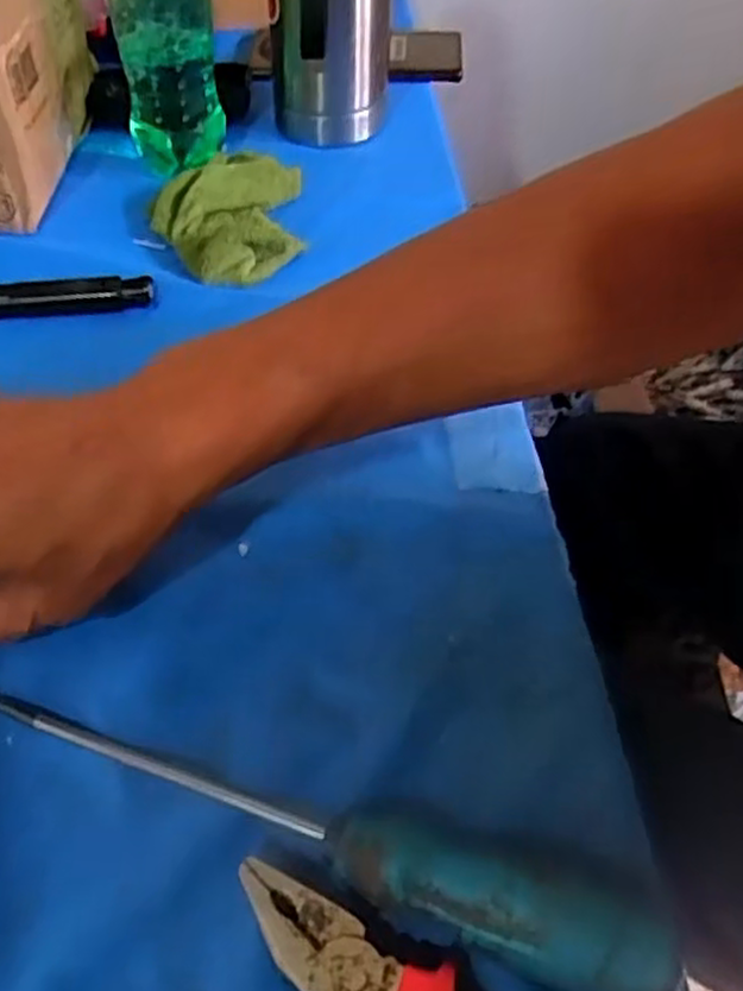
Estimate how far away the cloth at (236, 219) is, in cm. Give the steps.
Opposite edges: (155, 197), (297, 197)
Actual size: about 8.7 cm
Size in the image = 297 - 155 = 142 px
Focal length: about 840 px
Depth = focal length * actual size / size in the image = 840 * 8.7 / 142 = 51.5 cm
